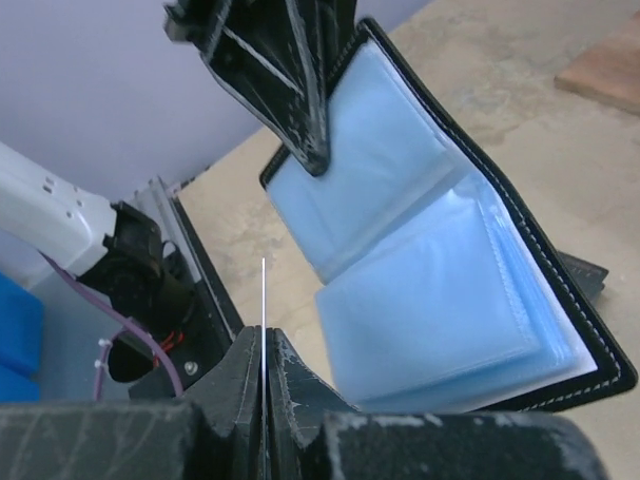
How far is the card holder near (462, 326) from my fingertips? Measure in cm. 6.8
